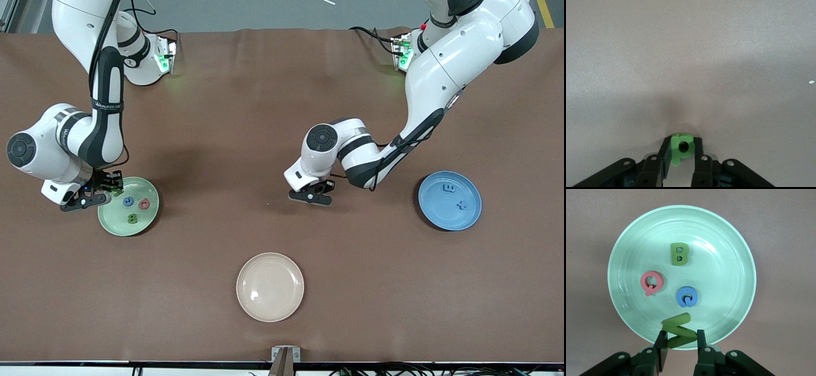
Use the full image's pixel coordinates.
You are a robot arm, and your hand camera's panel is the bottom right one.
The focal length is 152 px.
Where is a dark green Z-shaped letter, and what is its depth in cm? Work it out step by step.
Location: (679, 329)
Edges: (674, 316), (683, 344)
Size in the image = sqrt((683 - 674)**2 + (344 - 316)**2) = 29 px
True size ~ 3.0 cm
Depth = focal length * true size / size in the image = 152 * 3.0 / 29 = 15.7 cm
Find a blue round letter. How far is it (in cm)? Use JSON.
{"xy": [686, 296], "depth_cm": 22.2}
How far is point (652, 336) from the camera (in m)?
0.228
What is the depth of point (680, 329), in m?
0.151
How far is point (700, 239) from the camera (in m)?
0.206
